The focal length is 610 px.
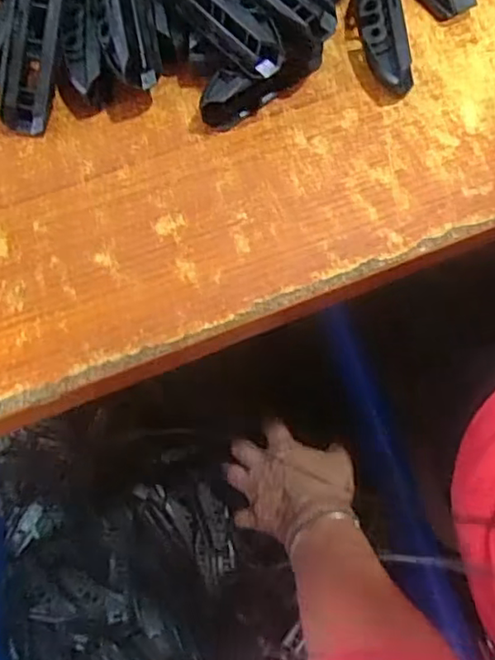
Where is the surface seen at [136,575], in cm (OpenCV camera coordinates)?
(-10.8, 24.0, 61.5)

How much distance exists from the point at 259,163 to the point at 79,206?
0.084 meters

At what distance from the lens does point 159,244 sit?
26.7 cm

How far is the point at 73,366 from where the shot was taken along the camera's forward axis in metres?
0.252

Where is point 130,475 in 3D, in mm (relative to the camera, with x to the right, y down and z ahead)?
(-118, 147, 632)

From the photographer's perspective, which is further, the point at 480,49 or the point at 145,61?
the point at 480,49

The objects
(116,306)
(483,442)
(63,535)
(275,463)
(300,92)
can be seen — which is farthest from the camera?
(63,535)

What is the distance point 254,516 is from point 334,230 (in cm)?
34.9

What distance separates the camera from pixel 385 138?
0.926 feet

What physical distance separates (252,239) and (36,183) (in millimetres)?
102

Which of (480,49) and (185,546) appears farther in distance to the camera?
(185,546)

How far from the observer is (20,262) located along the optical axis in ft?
0.873

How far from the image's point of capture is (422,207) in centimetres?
27.1

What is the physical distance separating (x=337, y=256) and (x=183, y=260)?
2.64 inches

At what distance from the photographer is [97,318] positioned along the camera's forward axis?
257mm

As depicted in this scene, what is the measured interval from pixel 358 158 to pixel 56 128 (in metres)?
0.143

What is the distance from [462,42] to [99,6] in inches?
7.01

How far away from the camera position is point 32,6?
10.46 inches

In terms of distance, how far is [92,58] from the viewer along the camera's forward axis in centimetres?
27.4

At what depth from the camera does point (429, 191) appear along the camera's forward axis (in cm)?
27.4

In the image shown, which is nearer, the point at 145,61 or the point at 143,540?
the point at 145,61

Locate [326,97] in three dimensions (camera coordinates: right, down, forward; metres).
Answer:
(0.038, -0.112, 0.288)

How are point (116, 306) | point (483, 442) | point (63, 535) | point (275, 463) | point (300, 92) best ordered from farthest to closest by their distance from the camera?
point (63, 535) → point (275, 463) → point (483, 442) → point (300, 92) → point (116, 306)
